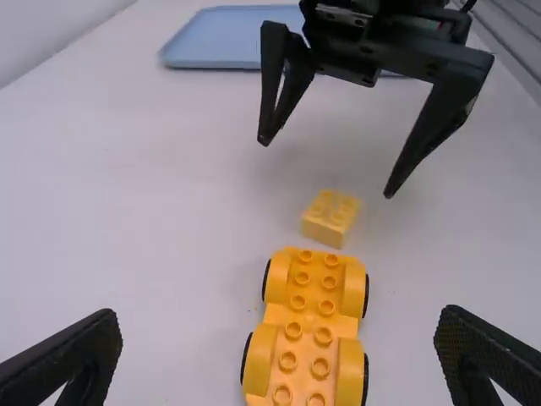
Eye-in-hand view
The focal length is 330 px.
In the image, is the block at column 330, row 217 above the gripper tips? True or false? True
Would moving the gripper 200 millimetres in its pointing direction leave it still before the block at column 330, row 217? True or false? False
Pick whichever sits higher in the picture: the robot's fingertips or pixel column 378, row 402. The robot's fingertips
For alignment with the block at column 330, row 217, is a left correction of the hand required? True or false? False
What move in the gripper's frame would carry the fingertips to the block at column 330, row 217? Right 37 millimetres, down 39 millimetres, forward 139 millimetres
